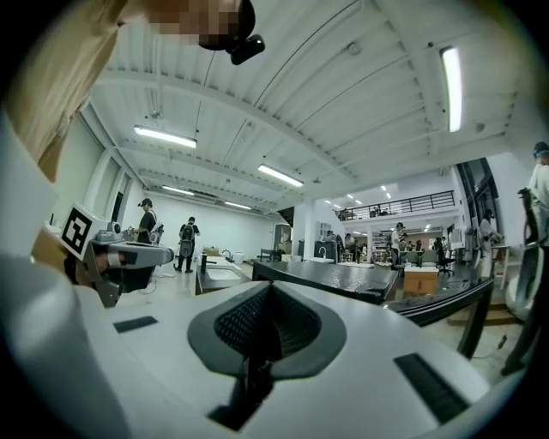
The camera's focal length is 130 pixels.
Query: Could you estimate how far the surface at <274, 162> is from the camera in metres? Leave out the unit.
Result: 2.92
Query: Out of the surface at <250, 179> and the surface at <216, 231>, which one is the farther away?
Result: surface at <216, 231>
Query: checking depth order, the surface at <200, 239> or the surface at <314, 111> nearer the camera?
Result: surface at <314, 111>
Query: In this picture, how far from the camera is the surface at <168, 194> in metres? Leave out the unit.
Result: 4.78
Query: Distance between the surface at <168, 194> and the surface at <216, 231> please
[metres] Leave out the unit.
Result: 2.81
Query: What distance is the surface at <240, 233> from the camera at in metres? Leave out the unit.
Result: 5.49
